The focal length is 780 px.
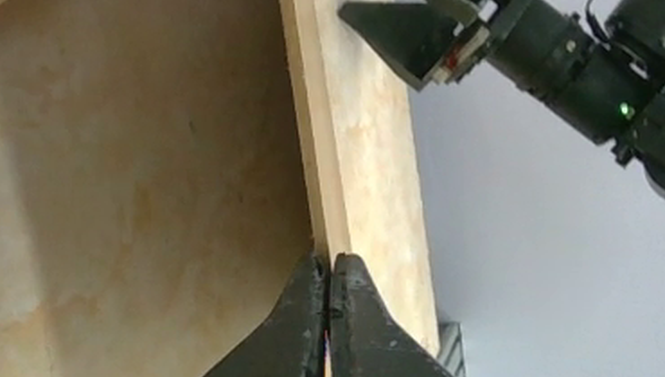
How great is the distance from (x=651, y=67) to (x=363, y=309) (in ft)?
1.487

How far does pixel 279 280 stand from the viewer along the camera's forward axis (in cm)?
45.7

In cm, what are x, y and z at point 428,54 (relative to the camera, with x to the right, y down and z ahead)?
(7.0, -9.8, 56.6)

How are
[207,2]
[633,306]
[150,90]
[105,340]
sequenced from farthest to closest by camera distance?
[633,306] → [207,2] → [150,90] → [105,340]

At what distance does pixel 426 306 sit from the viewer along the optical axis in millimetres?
741

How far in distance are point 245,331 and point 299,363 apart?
1.090ft

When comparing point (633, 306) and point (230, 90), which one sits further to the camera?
point (633, 306)

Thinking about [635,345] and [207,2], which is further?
[635,345]

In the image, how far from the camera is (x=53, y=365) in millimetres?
284

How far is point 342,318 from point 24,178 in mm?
201

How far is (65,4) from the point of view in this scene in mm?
300

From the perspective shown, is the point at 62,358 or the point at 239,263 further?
the point at 239,263

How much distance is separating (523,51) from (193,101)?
24.2cm

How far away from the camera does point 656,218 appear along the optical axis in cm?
74.3

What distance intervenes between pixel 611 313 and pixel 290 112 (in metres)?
0.464

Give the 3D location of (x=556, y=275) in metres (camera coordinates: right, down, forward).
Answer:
(0.228, 0.089, 0.792)

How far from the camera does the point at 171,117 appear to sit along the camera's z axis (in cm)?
36.3

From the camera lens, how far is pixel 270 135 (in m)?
0.457

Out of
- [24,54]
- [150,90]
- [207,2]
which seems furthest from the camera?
[207,2]

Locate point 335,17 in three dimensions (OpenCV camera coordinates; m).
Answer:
(0.002, -0.124, 0.560)

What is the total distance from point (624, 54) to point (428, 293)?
323 mm

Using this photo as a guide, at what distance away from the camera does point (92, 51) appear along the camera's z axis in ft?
1.024

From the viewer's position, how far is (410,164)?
0.712 metres
